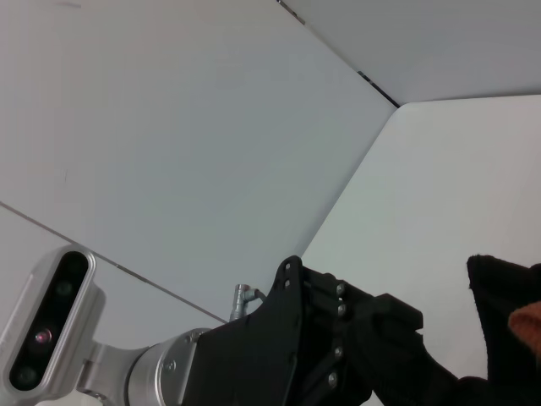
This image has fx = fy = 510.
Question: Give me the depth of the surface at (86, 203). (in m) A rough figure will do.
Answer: roughly 0.62 metres

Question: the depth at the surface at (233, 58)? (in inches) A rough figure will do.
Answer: roughly 26 inches

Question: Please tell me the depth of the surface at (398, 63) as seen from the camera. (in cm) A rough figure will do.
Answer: roughly 65 centimetres

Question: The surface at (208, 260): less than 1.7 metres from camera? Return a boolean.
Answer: true

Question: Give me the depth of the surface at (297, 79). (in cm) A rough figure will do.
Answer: roughly 70 centimetres

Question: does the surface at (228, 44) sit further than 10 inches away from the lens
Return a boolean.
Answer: true

